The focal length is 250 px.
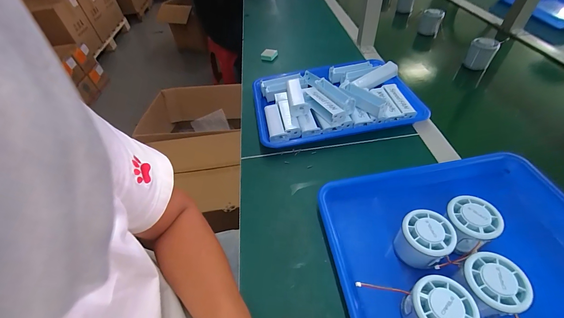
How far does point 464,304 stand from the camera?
247mm

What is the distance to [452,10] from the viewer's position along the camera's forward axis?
1.191 m

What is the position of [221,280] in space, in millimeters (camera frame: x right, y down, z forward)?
(-72, 145, 299)

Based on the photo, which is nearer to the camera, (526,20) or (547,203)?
(547,203)

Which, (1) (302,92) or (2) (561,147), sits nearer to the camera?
(1) (302,92)

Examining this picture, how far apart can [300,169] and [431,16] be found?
689mm

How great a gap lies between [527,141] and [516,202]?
0.795 meters

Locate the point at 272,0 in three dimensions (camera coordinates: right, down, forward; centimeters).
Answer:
(-4.5, -71.1, 112.5)

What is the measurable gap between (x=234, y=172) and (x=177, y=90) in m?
0.672

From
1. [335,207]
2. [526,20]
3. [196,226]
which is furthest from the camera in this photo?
[526,20]

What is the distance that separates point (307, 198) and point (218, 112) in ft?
3.285

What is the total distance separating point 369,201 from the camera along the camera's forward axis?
395 mm

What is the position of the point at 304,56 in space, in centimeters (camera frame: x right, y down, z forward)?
(10.2, -46.8, 114.2)

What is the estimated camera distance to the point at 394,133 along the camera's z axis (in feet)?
1.638

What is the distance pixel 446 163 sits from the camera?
40.6 cm

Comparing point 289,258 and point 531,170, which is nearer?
point 289,258

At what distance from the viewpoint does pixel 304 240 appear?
36.5cm

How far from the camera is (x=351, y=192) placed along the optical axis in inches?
15.58

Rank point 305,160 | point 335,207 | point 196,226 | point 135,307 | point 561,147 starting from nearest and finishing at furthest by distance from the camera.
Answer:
point 135,307 → point 196,226 → point 335,207 → point 305,160 → point 561,147

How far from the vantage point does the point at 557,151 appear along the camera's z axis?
913 millimetres

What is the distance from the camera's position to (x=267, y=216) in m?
0.409

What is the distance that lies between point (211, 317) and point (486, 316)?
30.0 centimetres

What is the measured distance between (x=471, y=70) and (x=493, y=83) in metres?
0.356
